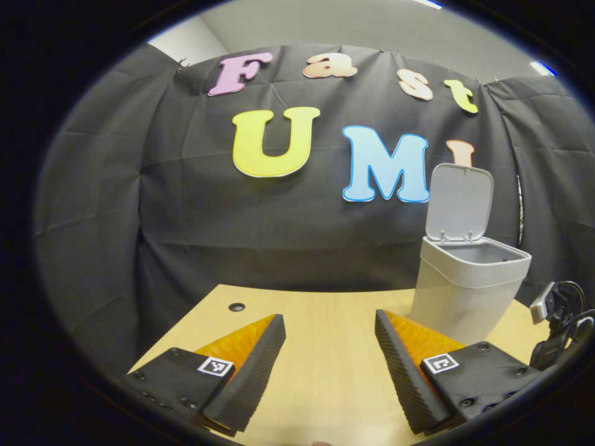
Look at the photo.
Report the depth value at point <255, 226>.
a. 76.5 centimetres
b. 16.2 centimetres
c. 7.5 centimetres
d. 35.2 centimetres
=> a
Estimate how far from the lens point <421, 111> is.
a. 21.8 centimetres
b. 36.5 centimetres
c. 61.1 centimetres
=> c
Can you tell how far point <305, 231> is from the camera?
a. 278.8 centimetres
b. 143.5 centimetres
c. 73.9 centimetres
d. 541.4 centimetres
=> c
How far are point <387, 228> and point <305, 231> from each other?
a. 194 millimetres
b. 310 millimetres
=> b
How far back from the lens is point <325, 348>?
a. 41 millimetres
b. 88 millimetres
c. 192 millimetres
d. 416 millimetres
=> d
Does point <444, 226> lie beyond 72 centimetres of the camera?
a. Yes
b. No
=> b
